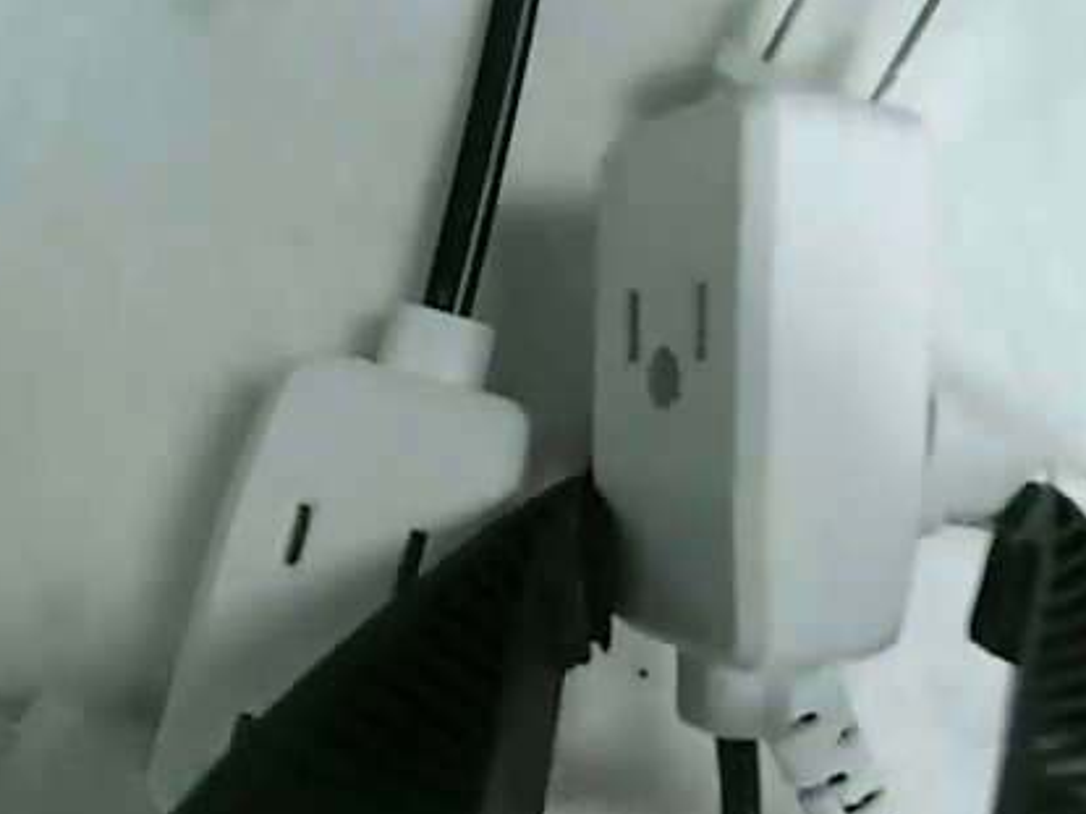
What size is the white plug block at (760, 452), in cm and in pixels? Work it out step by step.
Physical size ≈ 5.9 cm
Edge pixels: (757, 668), (766, 90)
Apparent size = √((766 - 757)² + (668 - 90)²) = 578 px
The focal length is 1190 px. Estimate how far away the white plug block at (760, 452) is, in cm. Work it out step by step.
Depth = focal length × physical size / apparent size = 1190 × 5.9 / 578 = 12.1 cm
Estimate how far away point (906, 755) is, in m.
0.163
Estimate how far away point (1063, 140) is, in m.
0.154
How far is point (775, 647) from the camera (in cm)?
12.2
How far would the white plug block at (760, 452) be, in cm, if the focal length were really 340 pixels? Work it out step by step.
Depth = focal length × physical size / apparent size = 340 × 5.9 / 578 = 3.5 cm
